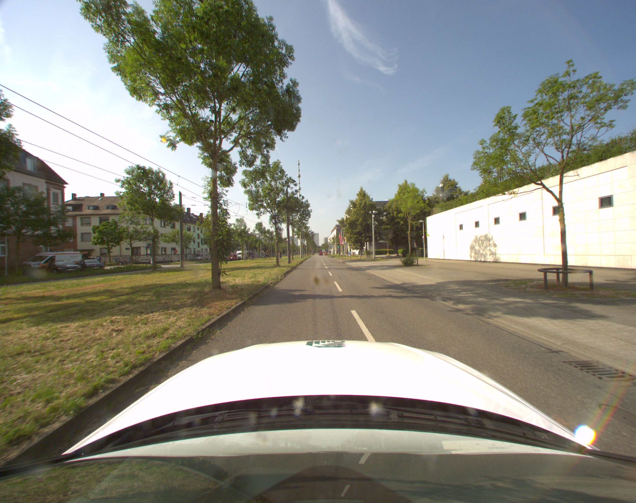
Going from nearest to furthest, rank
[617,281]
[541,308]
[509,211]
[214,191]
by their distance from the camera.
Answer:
1. [541,308]
2. [214,191]
3. [617,281]
4. [509,211]

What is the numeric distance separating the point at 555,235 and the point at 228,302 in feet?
62.6

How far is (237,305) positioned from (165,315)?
1.62 meters

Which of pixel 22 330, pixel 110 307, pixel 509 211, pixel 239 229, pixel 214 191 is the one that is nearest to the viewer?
pixel 22 330

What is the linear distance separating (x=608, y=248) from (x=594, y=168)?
4.18 meters

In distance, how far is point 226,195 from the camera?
843 cm

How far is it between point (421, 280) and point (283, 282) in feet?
21.9

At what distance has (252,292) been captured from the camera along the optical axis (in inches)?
321

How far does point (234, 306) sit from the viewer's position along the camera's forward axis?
6054mm

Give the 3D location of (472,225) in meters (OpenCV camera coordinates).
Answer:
(14.23, -2.33, 22.53)

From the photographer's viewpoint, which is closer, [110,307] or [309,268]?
[110,307]

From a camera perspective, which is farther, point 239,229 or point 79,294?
point 239,229

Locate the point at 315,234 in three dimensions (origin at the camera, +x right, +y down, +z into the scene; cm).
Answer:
(-230, -486, 7436)

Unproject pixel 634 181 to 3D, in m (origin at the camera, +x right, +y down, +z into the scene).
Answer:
(14.43, -3.13, 10.99)

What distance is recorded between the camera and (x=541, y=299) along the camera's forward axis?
259 inches

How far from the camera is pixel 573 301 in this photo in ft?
20.1

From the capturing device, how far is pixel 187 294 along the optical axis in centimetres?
781

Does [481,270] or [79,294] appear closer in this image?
[79,294]

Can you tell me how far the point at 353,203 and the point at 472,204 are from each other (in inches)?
761

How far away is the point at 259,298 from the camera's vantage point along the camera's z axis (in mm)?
7869

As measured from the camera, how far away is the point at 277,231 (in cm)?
2109

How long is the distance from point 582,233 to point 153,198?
30.1m

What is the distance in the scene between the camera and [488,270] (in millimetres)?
14362
